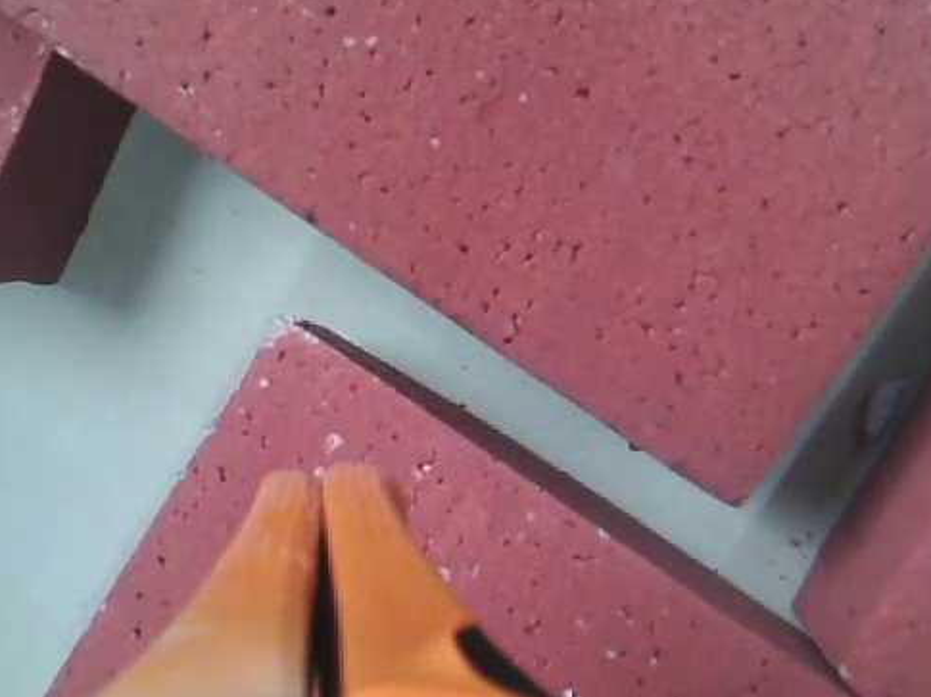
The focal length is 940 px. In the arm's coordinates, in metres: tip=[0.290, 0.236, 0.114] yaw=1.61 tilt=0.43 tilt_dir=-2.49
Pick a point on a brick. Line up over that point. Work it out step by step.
Brick: at (703, 678)
Going straight down, the gripper lands at: (413, 440)
Offset right in the picture: about 0.055 m
Offset up in the picture: about -0.042 m
Picture right, in the arm's axes = (cos(yaw), sin(yaw)) = (cos(1.61), sin(1.61)) = (-0.039, 0.999)
Picture up, in the arm's axes = (-sin(yaw), cos(yaw)) = (-0.999, -0.039)
Move = offset right * picture right + offset up * picture up = 0.055 * (-0.039, 0.999) + (-0.042) * (-0.999, -0.039) = (0.040, 0.057) m
New position = tip + move = (0.290, 0.236) + (0.040, 0.057) = (0.330, 0.293) m
Length of the move = sqrt(0.040^2 + 0.057^2) = 0.070 m
Lined up already (within 0.02 m)? 0.070 >= 0.02, so no
